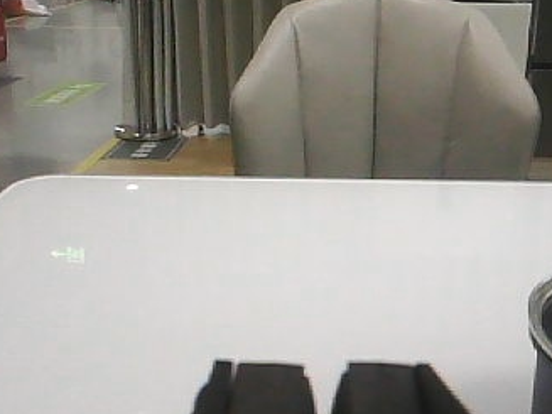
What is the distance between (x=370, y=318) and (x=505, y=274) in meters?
0.141

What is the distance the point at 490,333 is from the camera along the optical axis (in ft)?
1.843

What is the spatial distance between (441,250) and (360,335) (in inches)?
6.95

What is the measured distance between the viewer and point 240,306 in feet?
2.000

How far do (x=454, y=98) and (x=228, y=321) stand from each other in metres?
0.821

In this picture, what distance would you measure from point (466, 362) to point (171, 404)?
18.8 cm

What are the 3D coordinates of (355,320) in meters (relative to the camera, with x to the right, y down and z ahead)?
(0.057, 0.081, 0.586)

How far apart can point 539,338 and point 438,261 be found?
0.329 meters

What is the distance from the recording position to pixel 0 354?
1.788ft

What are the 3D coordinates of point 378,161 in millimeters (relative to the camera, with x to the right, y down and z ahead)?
(171, -76, 1366)

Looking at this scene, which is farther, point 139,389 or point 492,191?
point 492,191

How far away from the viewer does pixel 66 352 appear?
54.6cm

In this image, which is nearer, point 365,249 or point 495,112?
point 365,249

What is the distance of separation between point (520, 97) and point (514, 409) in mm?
853

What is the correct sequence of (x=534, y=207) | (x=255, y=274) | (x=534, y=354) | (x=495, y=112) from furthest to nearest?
1. (x=495, y=112)
2. (x=534, y=207)
3. (x=255, y=274)
4. (x=534, y=354)

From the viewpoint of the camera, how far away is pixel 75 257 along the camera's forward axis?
70.0cm

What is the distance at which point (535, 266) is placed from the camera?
0.675 meters

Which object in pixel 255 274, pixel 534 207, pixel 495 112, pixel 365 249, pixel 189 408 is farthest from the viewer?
pixel 495 112

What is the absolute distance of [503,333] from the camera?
561 mm

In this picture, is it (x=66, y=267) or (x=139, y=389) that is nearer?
(x=139, y=389)

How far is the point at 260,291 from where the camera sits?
63.5 centimetres

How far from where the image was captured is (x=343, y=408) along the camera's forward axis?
9.9 centimetres

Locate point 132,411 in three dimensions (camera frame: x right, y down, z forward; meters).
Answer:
(-0.082, 0.117, 0.478)
